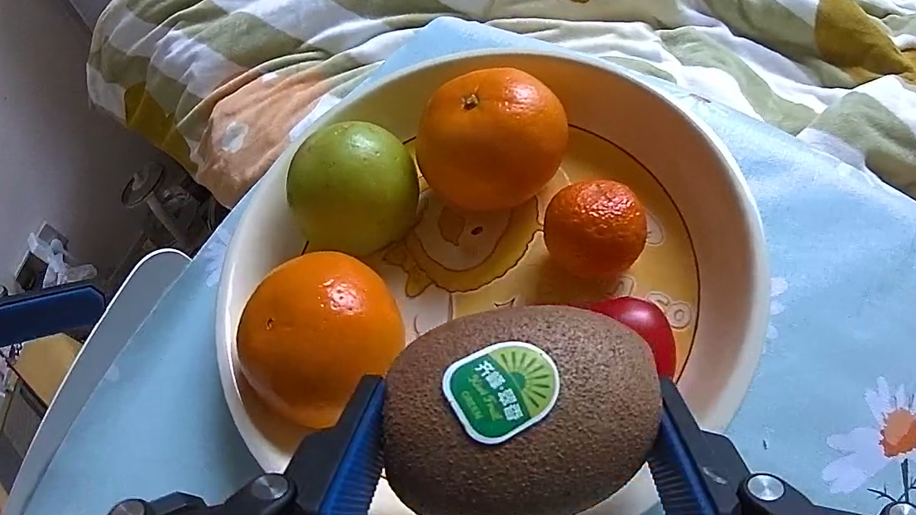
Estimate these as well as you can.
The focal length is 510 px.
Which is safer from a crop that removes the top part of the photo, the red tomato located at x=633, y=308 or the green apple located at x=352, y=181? the red tomato
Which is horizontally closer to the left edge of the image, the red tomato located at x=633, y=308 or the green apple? the green apple
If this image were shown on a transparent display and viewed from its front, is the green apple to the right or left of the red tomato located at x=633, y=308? left
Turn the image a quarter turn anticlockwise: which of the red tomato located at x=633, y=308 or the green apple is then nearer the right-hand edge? the red tomato
